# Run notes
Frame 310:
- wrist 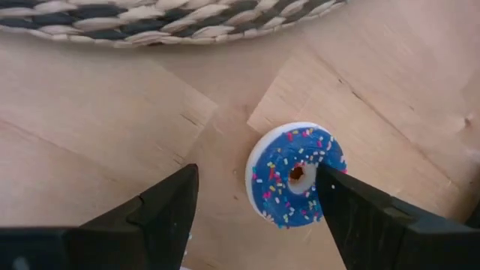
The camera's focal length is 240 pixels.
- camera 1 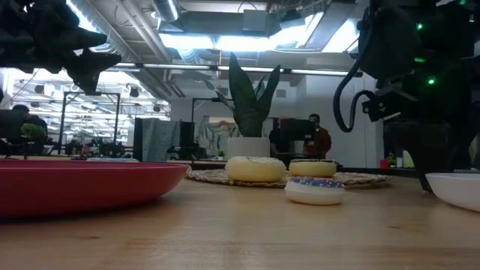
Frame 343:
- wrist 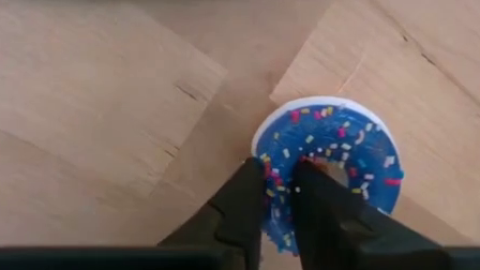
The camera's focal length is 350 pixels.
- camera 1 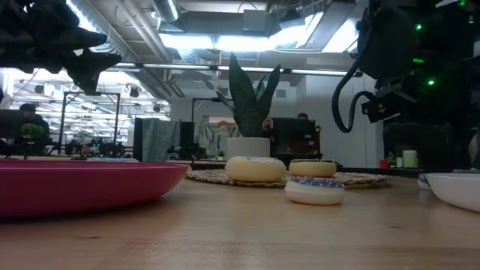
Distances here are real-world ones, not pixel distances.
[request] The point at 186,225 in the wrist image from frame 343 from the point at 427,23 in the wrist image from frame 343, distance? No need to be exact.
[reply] 110 mm
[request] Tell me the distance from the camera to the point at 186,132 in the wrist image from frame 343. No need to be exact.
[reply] 107 mm
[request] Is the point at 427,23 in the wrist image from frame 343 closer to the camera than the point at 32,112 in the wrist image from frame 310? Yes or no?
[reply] No
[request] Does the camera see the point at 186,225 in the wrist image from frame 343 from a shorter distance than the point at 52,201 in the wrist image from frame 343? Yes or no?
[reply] Yes
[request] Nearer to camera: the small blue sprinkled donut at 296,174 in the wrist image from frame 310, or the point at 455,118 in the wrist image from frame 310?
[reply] The small blue sprinkled donut at 296,174 in the wrist image from frame 310
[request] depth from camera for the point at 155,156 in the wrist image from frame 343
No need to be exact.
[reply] 106 mm
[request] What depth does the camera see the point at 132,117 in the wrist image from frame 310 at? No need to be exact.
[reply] 98 mm
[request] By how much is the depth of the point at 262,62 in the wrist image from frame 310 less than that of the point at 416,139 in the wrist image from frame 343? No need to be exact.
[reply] 21 mm
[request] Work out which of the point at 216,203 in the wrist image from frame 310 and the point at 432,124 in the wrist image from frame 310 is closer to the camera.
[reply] The point at 216,203 in the wrist image from frame 310
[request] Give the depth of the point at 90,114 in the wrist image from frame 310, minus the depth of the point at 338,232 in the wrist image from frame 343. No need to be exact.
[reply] 27 mm
